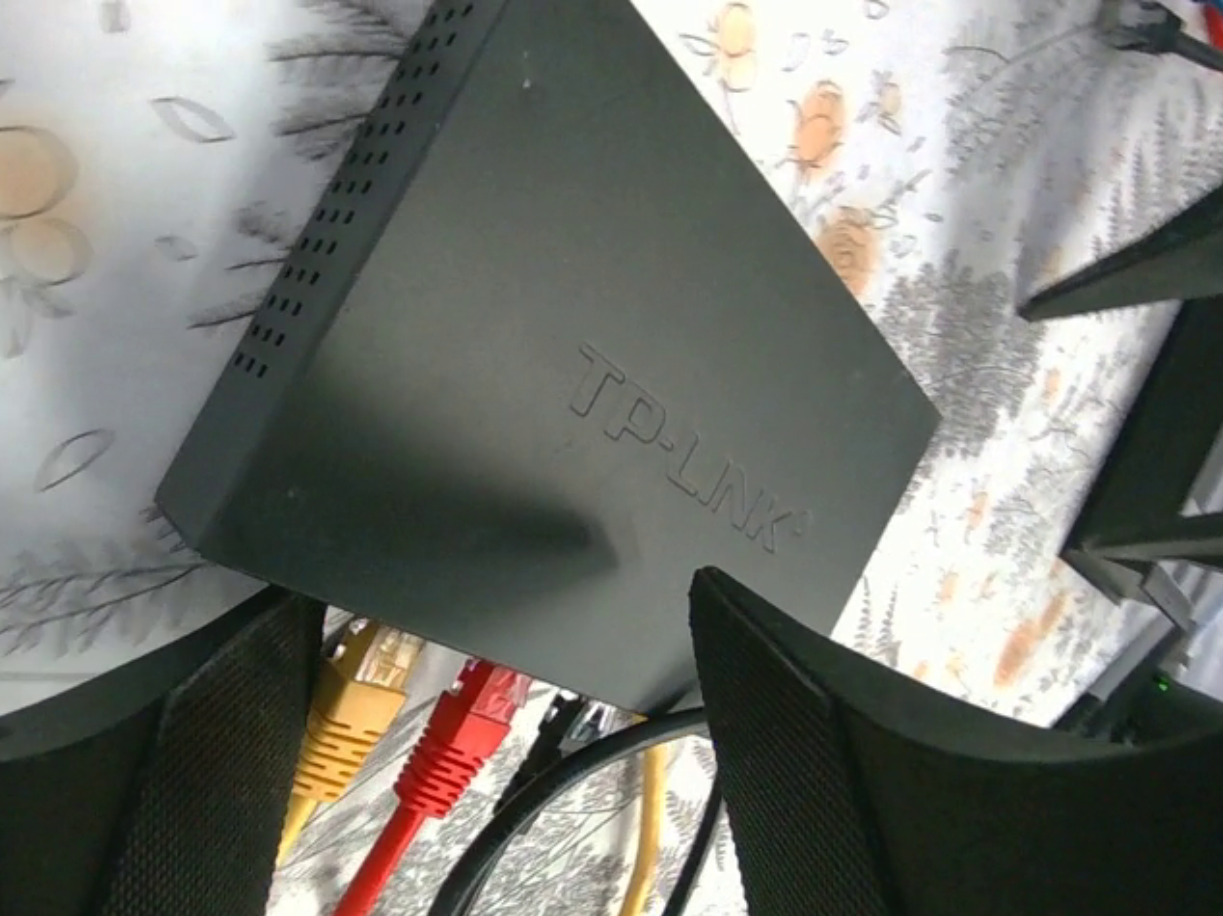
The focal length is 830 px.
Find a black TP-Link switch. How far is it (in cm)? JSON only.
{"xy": [550, 348], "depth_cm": 13.3}
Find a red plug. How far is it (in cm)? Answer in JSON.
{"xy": [462, 722], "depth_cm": 15.3}
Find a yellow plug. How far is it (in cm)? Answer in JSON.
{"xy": [363, 704], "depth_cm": 13.8}
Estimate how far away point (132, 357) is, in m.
0.120
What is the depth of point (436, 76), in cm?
11.8
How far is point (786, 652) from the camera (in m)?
0.101
